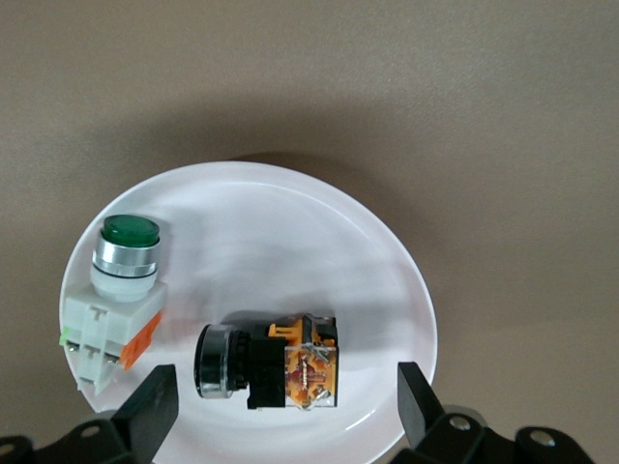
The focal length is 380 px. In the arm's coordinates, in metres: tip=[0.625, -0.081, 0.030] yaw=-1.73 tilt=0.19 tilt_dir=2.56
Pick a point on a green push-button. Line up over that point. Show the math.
Green push-button: at (115, 301)
Spot straight below the gripper: (290, 355)
Gap right in the picture ≈ -0.076 m
Gap up in the picture ≈ 0.028 m
Picture right, in the arm's axes = (cos(yaw), sin(yaw)) = (cos(-1.73), sin(-1.73)) = (-0.159, -0.987)
Picture up, in the arm's axes = (-sin(yaw), cos(yaw)) = (0.987, -0.159)
Move = gap right × picture right + gap up × picture up = -0.076 × (-0.159, -0.987) + 0.028 × (0.987, -0.159) = (0.040, 0.071) m
Target = tip + move = (0.625, -0.081) + (0.040, 0.071) = (0.665, -0.010) m
Distance to move = √(0.040² + 0.071²) = 0.081 m
Lined up to begin with (within 0.02 m)? 0.081 ≥ 0.02, so no
